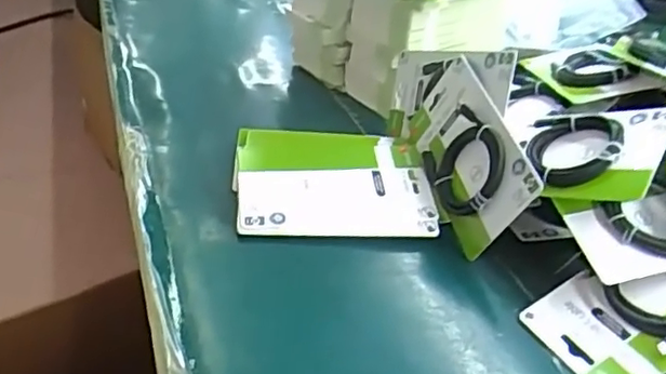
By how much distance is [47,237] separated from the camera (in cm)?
197.5

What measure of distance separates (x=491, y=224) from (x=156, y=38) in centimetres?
64.4

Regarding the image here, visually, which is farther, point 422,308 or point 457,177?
point 457,177

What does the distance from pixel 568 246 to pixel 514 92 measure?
0.604ft

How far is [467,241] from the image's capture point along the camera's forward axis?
23.37 inches

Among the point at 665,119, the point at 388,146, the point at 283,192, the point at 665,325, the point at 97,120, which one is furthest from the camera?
the point at 97,120

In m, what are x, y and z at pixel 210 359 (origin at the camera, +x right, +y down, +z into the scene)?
(-0.086, 0.121, 0.472)

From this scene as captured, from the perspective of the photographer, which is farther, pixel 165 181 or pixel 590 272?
pixel 165 181

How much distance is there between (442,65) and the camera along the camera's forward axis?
2.303 feet

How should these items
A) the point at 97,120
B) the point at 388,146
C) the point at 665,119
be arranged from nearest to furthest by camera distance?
the point at 665,119
the point at 388,146
the point at 97,120

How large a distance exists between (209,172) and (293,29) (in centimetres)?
31.4

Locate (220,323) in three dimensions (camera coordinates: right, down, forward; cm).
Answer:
(-8.5, 10.3, 50.6)

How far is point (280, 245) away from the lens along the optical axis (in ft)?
1.939

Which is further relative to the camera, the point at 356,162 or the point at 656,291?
the point at 356,162

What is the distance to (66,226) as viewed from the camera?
1958 millimetres

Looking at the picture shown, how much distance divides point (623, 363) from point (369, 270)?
8.09 inches

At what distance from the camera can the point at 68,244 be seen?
6.382ft

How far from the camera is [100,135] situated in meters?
1.963

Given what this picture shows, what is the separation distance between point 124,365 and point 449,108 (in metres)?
0.587

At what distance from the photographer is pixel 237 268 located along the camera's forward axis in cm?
56.0

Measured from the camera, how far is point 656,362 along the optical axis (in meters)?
0.485

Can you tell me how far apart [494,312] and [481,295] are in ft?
0.070

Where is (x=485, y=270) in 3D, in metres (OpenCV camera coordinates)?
(0.134, 0.073, 0.586)
